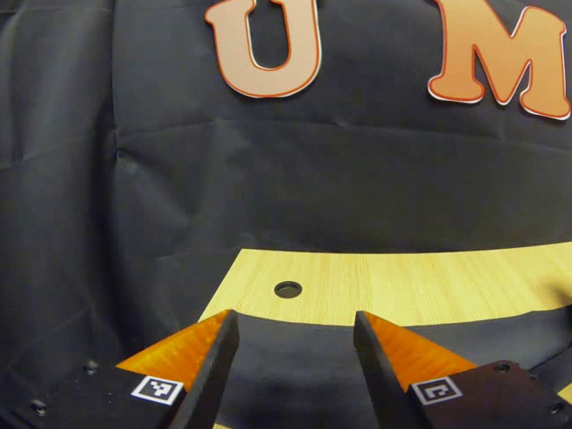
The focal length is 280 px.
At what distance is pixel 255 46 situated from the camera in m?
0.459

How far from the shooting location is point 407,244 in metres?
0.613

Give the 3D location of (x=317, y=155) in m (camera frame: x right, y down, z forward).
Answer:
(0.062, -0.133, 0.536)

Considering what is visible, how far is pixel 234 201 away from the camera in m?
0.640

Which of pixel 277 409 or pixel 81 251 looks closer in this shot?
pixel 277 409

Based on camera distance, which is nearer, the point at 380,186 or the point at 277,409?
the point at 277,409

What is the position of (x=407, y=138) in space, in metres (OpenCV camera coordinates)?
(0.235, -0.164, 0.482)

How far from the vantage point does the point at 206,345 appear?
122 millimetres

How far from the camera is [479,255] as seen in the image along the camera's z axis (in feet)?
1.822

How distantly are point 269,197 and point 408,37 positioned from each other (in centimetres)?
48.1

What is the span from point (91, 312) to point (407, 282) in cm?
78.0

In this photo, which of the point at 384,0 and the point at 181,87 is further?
the point at 181,87

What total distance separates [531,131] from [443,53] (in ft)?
0.904

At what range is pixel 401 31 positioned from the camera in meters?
0.374

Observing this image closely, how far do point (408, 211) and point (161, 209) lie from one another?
617 mm

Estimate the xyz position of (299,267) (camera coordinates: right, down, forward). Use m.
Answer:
(0.030, 0.135, 0.613)

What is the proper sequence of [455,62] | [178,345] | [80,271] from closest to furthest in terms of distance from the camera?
1. [178,345]
2. [455,62]
3. [80,271]

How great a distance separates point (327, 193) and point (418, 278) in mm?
285

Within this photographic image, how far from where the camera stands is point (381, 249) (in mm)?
634

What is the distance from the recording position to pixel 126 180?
0.652 m

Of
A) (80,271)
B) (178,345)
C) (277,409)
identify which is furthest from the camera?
(80,271)

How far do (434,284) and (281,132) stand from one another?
1.551 feet

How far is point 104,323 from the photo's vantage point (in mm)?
604
